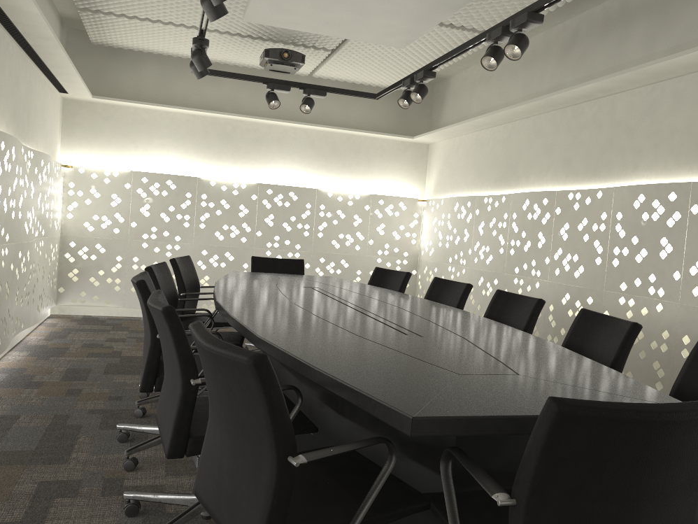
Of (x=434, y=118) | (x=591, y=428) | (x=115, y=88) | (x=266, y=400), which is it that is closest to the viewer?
(x=591, y=428)

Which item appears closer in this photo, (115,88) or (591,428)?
(591,428)

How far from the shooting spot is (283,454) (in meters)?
1.25

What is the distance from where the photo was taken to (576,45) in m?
4.42

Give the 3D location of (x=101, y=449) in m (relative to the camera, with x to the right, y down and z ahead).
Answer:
(-1.05, 0.80, 2.64)

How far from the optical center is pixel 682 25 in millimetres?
3507

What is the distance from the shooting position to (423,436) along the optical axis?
1.22 m

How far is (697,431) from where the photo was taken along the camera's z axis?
3.66 ft

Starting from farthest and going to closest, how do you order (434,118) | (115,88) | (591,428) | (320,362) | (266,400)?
(434,118), (115,88), (320,362), (266,400), (591,428)

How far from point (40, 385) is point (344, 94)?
295cm

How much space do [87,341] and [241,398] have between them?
394cm

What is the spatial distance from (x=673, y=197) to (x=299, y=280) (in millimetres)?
2277

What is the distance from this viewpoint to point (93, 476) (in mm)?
2369

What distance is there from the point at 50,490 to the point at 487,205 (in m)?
4.12

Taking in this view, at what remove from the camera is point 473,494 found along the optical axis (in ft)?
4.99

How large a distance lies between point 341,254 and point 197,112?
6.55 feet

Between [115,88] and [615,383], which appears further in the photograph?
[115,88]

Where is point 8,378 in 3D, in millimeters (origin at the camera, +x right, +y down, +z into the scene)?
(-1972, 676, 3595)

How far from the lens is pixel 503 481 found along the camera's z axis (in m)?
1.62

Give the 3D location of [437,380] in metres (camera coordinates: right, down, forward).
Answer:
(0.22, 0.29, 1.53)

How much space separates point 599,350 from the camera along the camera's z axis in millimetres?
2427

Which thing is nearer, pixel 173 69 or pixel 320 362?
pixel 320 362

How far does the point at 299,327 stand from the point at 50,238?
12.6 ft
